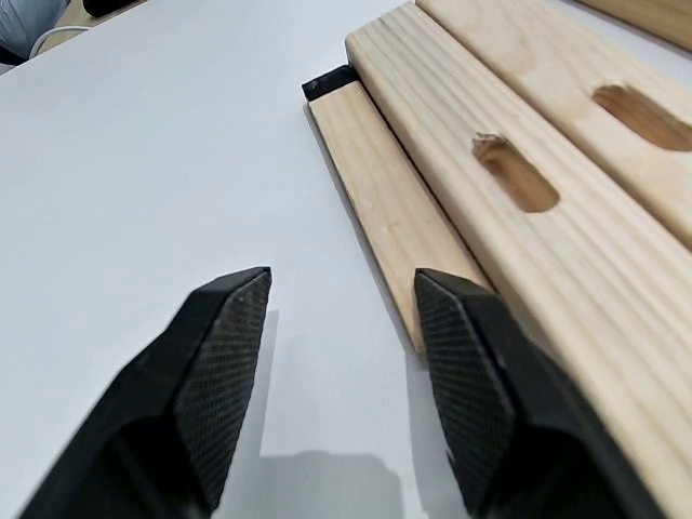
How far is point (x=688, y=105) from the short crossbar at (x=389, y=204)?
approximately 9.9 cm
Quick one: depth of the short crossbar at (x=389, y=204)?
approximately 12.6 cm
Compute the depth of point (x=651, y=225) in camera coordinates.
approximately 8.6 cm
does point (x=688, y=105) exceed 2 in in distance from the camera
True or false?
true
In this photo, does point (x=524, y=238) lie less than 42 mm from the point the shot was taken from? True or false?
false
